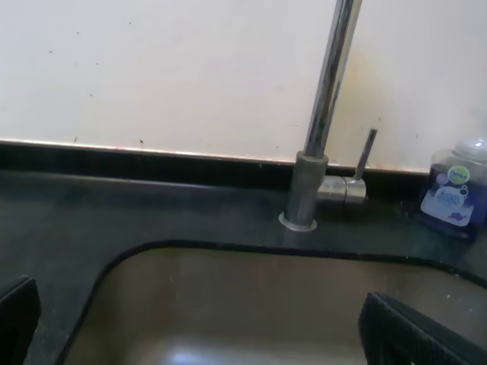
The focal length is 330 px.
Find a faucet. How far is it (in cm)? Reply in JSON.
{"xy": [315, 187], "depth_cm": 40.7}
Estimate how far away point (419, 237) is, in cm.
42.6
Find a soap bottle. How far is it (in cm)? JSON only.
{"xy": [468, 176], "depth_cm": 41.3}
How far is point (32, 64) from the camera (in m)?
0.487
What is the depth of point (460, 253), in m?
0.401
